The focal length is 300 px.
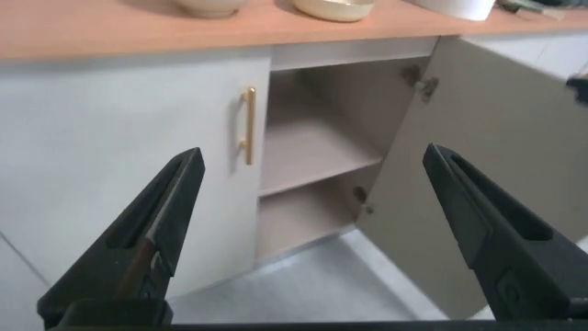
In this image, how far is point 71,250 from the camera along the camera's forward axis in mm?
479

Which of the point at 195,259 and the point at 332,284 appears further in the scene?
the point at 332,284

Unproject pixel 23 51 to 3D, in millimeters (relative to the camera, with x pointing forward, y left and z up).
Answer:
(258, 234, 102)

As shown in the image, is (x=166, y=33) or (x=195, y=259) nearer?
(x=166, y=33)

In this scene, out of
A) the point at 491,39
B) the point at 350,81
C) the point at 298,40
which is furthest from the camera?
the point at 350,81

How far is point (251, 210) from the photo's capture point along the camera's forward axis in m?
0.628

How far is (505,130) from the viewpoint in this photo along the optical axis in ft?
1.687

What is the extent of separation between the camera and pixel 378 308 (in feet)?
3.071

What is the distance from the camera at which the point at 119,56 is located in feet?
0.996

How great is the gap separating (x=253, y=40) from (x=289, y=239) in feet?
2.065

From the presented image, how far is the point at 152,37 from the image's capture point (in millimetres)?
296

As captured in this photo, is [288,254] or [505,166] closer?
[505,166]

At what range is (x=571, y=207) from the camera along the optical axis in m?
0.478

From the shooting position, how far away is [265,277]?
921 mm

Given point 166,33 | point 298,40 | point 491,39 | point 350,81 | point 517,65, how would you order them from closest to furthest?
point 166,33, point 298,40, point 517,65, point 491,39, point 350,81

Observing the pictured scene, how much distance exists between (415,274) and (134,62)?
31.51 inches

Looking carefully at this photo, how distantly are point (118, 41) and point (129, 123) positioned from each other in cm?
11.6

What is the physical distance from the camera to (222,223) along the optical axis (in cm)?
61.5

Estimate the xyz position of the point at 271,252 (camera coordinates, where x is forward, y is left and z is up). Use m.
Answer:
(0.832, 0.058, -0.232)

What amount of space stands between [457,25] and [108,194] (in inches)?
25.03

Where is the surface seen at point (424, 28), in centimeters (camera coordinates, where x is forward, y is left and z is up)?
(47.5, -21.3, 22.6)

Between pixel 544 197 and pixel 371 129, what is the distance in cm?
39.3

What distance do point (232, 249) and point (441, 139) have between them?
521mm
